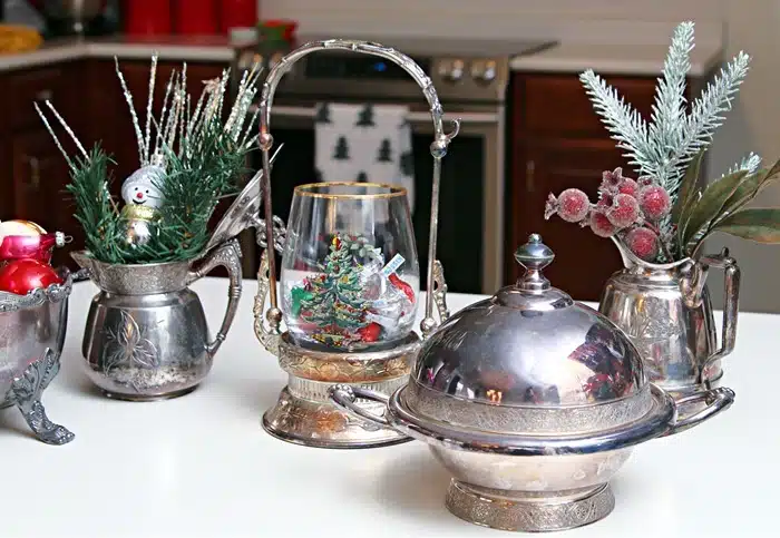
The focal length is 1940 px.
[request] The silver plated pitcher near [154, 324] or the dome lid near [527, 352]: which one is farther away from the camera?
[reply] silver plated pitcher
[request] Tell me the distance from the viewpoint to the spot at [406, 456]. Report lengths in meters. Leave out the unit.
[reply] 1.342
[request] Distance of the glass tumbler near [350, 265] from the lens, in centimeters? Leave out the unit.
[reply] 136.9
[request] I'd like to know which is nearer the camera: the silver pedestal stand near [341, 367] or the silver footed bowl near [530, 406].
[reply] silver footed bowl
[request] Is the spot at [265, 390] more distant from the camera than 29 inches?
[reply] yes
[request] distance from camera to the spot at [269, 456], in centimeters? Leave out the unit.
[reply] 134.2
